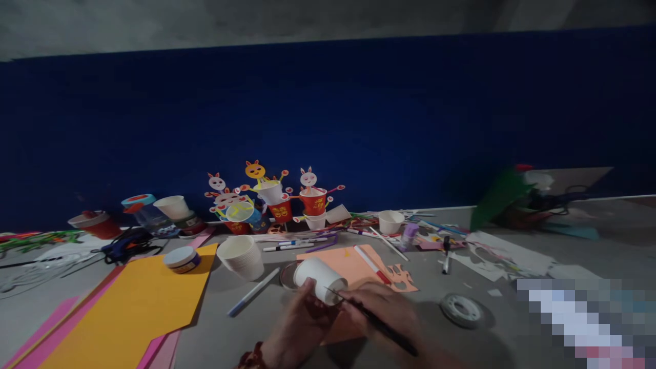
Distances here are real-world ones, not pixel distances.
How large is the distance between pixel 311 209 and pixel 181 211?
0.393 m

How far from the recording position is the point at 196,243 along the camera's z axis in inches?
19.64

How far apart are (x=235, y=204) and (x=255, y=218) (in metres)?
0.078

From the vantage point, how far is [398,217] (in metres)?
0.489

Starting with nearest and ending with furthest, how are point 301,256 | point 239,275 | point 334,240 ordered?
point 239,275
point 301,256
point 334,240

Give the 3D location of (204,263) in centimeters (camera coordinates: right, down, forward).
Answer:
(-31.0, 27.0, 43.2)

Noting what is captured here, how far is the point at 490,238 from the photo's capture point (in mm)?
442

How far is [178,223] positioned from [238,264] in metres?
0.344

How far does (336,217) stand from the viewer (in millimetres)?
519

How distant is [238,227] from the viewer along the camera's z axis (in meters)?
0.511

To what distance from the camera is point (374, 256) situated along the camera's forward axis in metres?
0.410

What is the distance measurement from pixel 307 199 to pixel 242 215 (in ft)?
0.592

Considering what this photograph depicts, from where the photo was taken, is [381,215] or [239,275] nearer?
[239,275]

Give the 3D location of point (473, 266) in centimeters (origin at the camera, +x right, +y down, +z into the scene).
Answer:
(34.6, 24.2, 37.3)

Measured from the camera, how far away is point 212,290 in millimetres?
352

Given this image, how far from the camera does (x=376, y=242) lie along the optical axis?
1.484 ft

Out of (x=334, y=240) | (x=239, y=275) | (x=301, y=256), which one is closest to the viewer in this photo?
(x=239, y=275)

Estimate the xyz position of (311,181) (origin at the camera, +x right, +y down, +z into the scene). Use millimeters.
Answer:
(-31, -18, 457)

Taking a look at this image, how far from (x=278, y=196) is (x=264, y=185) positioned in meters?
0.058

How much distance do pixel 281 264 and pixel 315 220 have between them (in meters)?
0.167

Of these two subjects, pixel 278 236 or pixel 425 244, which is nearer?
pixel 425 244

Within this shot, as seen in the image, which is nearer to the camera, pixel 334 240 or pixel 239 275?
pixel 239 275

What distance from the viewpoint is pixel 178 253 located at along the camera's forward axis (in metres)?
0.396
